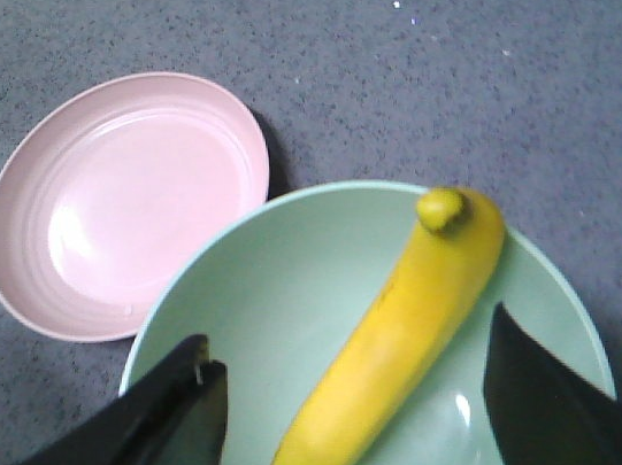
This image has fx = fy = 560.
> need to line the fingers up with the bowl at (x=151, y=161), which way, left or right?
Left
> How much reach is still needed along the approach axis to get level with the bowl at (x=151, y=161)?
Approximately 29.2 centimeters
